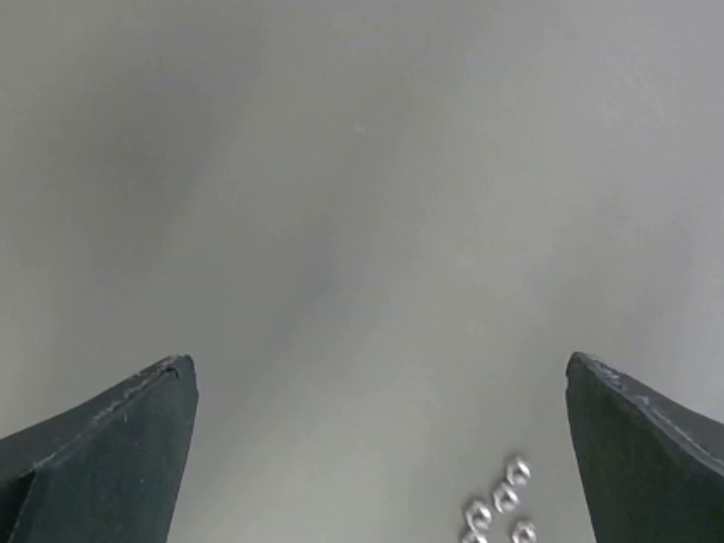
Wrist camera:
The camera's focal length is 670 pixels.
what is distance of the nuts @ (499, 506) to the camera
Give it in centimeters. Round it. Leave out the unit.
34

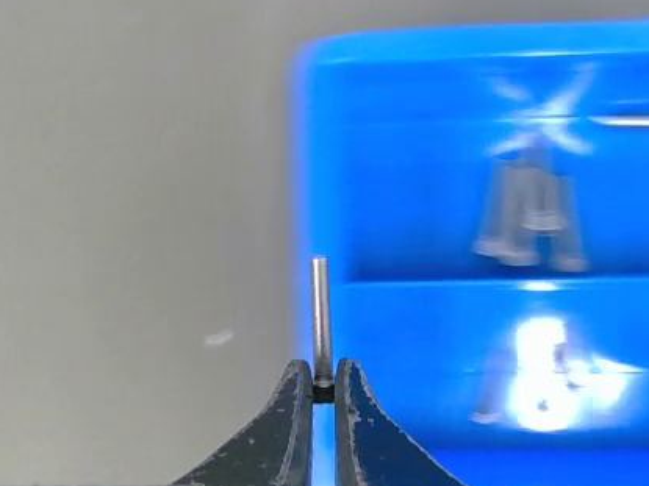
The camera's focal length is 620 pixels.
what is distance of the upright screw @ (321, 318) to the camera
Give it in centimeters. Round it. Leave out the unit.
15

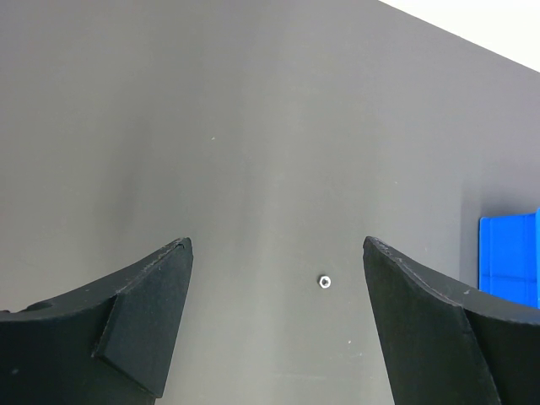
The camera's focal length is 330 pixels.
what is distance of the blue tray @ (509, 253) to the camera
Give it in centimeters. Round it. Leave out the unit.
43

